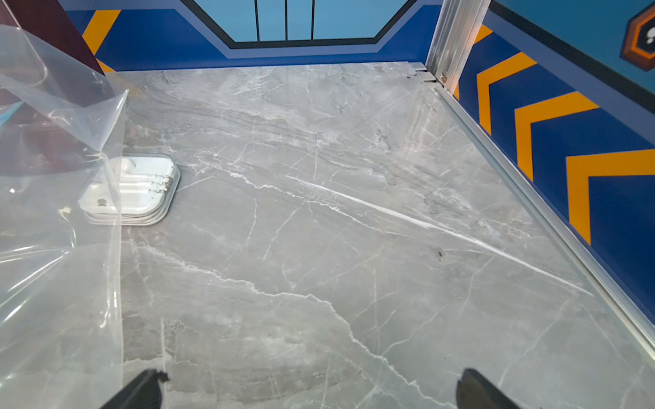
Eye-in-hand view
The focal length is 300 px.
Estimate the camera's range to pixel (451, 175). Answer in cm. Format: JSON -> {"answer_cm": 28.3}
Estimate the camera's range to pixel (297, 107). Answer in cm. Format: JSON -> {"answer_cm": 33.9}
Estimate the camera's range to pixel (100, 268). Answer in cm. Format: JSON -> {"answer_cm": 19.0}
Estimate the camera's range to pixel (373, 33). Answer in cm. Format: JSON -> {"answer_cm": 44.6}
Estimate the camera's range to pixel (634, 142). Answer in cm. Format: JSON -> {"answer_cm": 25.1}
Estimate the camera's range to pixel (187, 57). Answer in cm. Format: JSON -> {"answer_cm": 40.9}
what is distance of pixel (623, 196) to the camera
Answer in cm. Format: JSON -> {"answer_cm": 26.2}
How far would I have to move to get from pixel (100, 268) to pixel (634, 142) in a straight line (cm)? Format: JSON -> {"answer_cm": 40.3}
